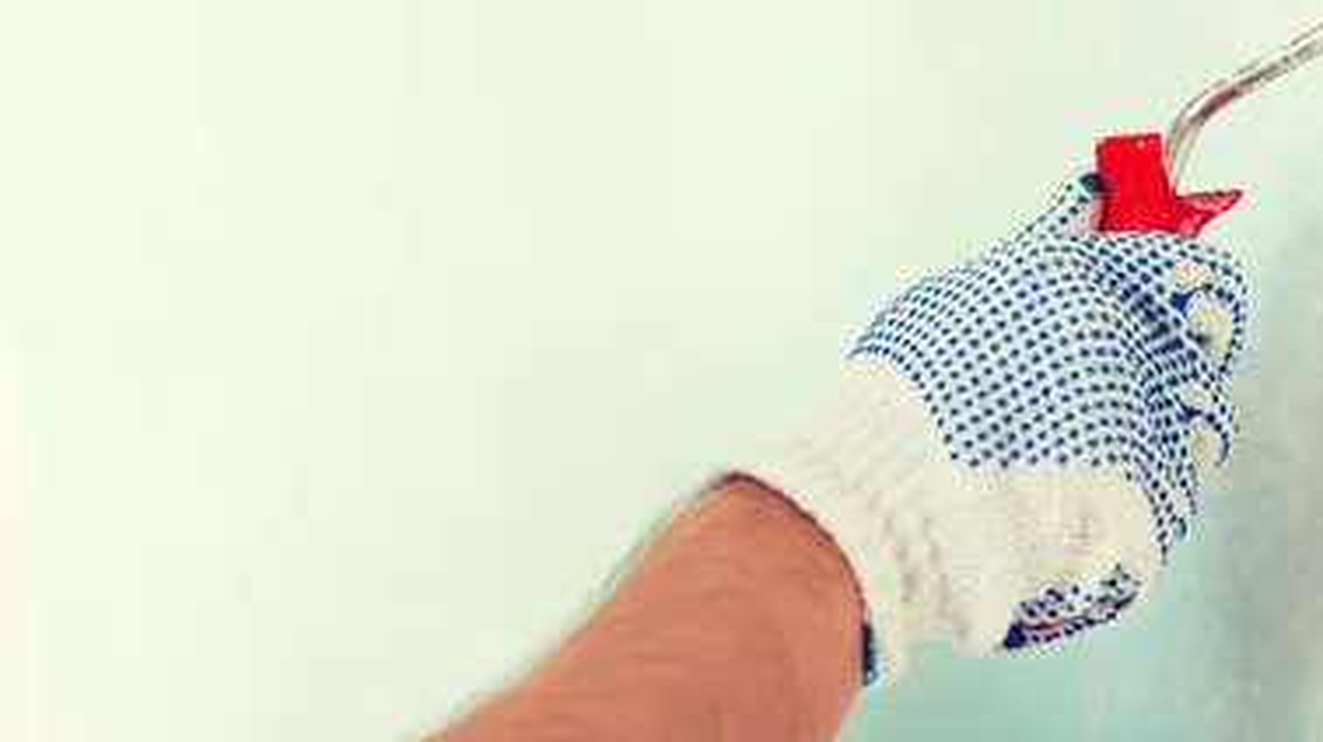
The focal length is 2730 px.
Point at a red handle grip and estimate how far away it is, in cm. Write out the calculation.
Position in the image: (1149, 190)
Edges: (1097, 159), (1209, 222)
Span in the image = √((1209 - 1097)² + (222 - 159)²) = 129 px
Real span ≈ 4.1 cm
Depth = focal length · real span / span in the image = 2730 · 4.1 / 129 = 86.8 cm
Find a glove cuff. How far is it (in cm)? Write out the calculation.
Position in the image: (866, 495)
Edges: (848, 362), (901, 670)
Span in the image = √((901 - 848)² + (670 - 362)²) = 313 px
Real span ≈ 9.0 cm
Depth = focal length · real span / span in the image = 2730 · 9.0 / 313 = 78.5 cm
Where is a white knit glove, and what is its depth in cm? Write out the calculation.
Position in the image: (1020, 435)
Edges: (866, 589), (1223, 253)
Span in the image = √((1223 - 866)² + (589 - 253)²) = 490 px
Real span ≈ 14.6 cm
Depth = focal length · real span / span in the image = 2730 · 14.6 / 490 = 81.3 cm
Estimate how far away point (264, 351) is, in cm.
105.6
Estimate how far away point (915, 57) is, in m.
1.007
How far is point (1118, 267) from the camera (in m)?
0.846
